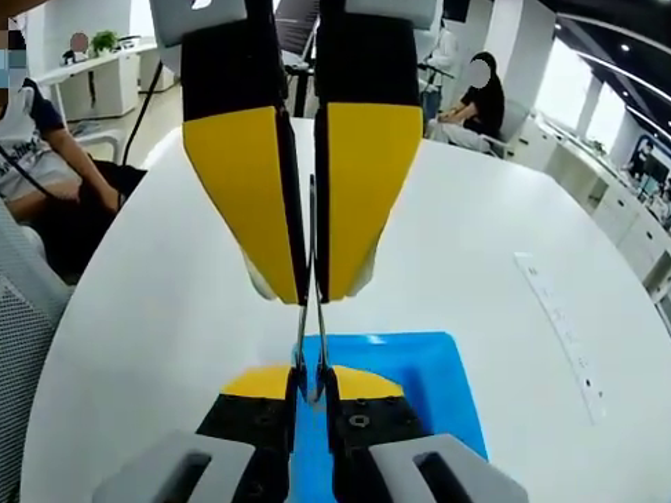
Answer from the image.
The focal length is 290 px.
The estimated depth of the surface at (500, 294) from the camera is 33.2 centimetres.
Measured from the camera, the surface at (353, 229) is 6.5 centimetres away.
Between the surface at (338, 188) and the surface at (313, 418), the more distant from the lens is the surface at (313, 418).
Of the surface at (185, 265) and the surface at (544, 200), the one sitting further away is the surface at (544, 200).
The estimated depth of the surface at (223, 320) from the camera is 23.7 centimetres.
